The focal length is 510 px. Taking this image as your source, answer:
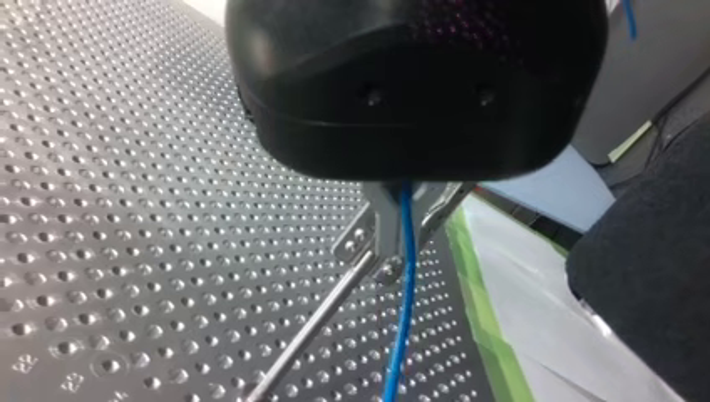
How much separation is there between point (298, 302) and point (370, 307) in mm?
70

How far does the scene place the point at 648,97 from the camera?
4.026 ft

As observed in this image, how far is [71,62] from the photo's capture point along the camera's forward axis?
427 mm

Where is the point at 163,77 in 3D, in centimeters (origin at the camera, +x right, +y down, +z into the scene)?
(-19.7, -13.8, 50.9)

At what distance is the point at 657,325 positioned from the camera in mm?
750

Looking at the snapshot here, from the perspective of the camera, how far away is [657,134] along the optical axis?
1.22 metres

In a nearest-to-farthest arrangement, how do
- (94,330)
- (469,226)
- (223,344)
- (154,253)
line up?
(94,330)
(223,344)
(154,253)
(469,226)

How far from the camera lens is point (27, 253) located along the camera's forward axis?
0.26 metres

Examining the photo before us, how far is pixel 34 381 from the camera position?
0.21 metres

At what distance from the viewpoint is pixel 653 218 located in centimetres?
79.5

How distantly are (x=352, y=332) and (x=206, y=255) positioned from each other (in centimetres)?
11.3

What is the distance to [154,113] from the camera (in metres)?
0.44

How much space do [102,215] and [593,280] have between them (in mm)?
767

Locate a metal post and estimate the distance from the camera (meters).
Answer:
(310,327), 0.237 meters

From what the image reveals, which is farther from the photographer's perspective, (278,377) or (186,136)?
(186,136)

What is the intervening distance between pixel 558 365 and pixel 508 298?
0.09 m

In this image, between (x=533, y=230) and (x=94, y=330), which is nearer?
(x=94, y=330)

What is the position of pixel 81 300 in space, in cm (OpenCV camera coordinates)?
(-13.9, 4.2, 25.4)
